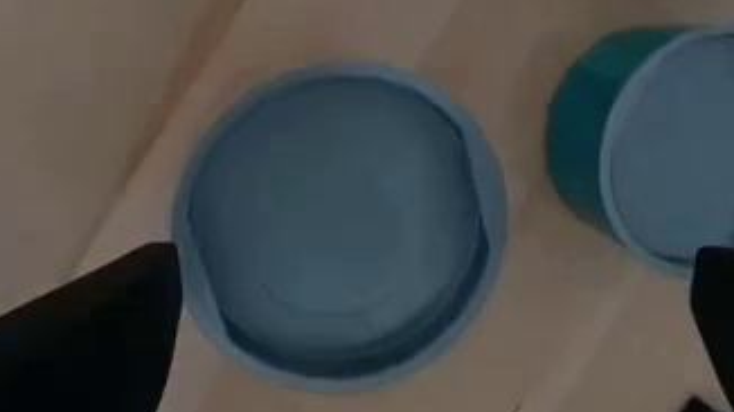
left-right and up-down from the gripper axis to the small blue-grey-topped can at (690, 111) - right by 6.7 cm; up by 0.3 cm
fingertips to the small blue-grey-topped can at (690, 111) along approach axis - 8.1 cm
